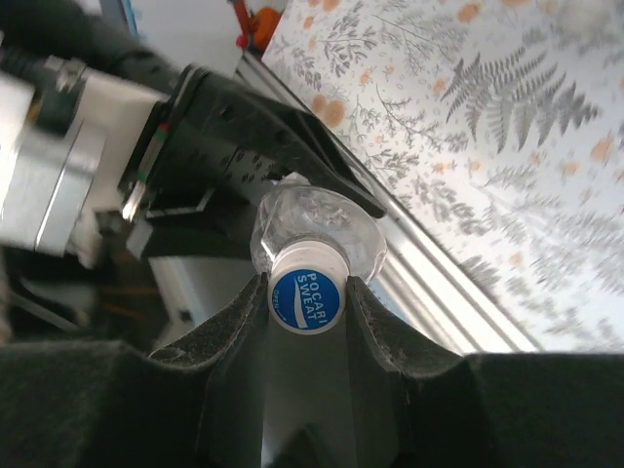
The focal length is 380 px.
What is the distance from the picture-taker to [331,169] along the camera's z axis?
0.21 m

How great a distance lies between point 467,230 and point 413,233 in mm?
66

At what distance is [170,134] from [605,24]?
0.39m

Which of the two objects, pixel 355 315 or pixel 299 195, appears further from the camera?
pixel 299 195

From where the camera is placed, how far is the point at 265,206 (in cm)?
19.5

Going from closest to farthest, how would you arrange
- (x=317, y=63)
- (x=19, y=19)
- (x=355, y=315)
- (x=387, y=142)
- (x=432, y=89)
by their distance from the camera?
1. (x=355, y=315)
2. (x=19, y=19)
3. (x=432, y=89)
4. (x=387, y=142)
5. (x=317, y=63)

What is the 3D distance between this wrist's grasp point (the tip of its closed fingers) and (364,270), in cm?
4.0

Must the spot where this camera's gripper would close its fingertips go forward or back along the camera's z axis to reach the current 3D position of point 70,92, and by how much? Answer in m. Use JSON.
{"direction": "back", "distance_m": 0.031}

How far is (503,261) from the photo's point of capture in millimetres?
387

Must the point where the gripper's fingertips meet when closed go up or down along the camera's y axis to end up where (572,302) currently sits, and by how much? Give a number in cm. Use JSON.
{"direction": "down", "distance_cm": 4.4}

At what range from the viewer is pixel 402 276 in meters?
0.47

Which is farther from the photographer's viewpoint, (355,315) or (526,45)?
(526,45)

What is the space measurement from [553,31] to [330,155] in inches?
11.69

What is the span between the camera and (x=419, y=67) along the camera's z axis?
46.6 centimetres

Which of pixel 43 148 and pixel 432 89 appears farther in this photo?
pixel 432 89

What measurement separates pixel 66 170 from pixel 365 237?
120 mm

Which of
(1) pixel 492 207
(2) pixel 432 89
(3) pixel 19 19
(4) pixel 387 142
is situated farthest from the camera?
(4) pixel 387 142

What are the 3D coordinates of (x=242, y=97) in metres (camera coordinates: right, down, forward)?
(-0.030, -0.057, 0.161)

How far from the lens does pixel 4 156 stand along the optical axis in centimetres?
11.6

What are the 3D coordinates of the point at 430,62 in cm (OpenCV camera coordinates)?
(13.9, -20.3, 45.5)

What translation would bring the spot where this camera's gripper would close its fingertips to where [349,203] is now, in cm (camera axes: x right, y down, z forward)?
(1.9, -3.3, 3.7)

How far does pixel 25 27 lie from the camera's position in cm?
16.3

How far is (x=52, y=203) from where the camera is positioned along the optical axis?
12.6 centimetres

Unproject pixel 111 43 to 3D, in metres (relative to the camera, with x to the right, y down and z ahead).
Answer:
(-0.110, -0.103, 0.207)

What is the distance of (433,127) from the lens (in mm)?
449

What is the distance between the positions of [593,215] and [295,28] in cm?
52.3

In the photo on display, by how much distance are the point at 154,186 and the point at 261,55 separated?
2.053 ft
